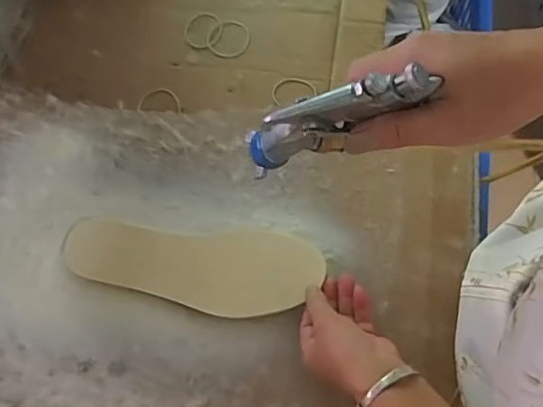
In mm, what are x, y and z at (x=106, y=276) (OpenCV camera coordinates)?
(-167, 75, 566)

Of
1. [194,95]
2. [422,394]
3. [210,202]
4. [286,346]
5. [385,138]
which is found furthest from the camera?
[194,95]

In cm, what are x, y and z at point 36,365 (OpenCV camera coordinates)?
(-22.9, 15.9, 55.2)

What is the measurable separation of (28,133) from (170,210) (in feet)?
0.625

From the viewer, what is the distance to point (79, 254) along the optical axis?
57.6 cm

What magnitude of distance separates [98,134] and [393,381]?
16.51 inches

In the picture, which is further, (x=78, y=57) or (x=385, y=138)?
(x=78, y=57)

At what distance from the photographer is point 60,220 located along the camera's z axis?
23.32 inches

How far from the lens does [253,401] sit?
1.712 feet

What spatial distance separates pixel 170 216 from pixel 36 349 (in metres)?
0.183

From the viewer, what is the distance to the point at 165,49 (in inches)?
26.37

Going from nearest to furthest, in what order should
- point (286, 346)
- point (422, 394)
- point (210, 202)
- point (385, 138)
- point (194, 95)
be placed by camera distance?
point (385, 138) → point (422, 394) → point (286, 346) → point (210, 202) → point (194, 95)

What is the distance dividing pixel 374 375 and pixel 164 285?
0.792 ft

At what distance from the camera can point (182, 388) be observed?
53.3 centimetres

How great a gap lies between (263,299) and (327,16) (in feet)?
1.169

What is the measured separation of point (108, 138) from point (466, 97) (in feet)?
1.476

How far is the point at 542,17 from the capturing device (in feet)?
4.640

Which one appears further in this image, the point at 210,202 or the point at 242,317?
the point at 210,202

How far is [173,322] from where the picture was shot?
0.549 meters

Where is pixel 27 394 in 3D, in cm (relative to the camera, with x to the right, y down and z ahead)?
(-23.4, 18.5, 54.4)

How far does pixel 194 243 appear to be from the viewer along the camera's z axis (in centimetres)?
56.9

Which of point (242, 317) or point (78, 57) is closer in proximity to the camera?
point (242, 317)

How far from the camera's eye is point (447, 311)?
0.529 m
